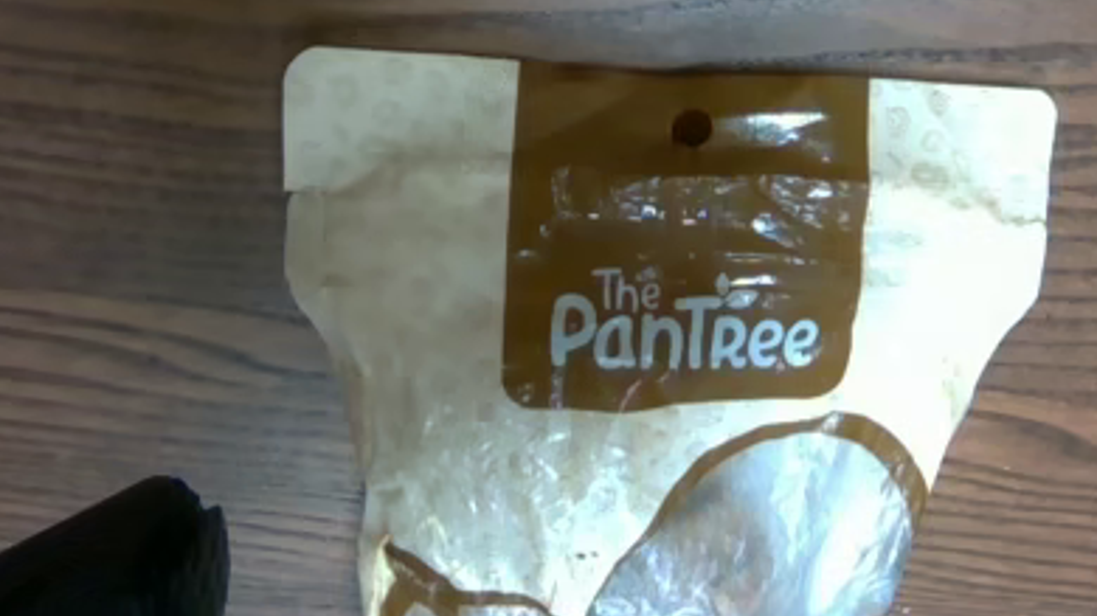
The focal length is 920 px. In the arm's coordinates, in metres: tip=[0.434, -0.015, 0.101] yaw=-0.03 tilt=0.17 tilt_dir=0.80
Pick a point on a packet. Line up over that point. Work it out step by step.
Packet: at (662, 282)
Where the gripper would land: (591, 251)
Offset right in the image ≈ 0.013 m
Offset up in the image ≈ -0.006 m
Image right, in the arm's axes = (cos(yaw), sin(yaw)) = (cos(-0.03), sin(-0.03)) = (1.000, -0.030)
Image up, in the arm's axes = (-sin(yaw), cos(yaw)) = (0.030, 1.000)
Move = offset right × image right + offset up × image up = 0.013 × (1.000, -0.030) + (-0.006) × (0.030, 1.000) = (0.013, -0.006) m
Target = tip + move = (0.434, -0.015) + (0.013, -0.006) = (0.447, -0.021) m
Length of the move = √(0.013² + (-0.006)²) = 0.014 m
Lined up before moving (within 0.02 m)? 0.014 < 0.02, so yes
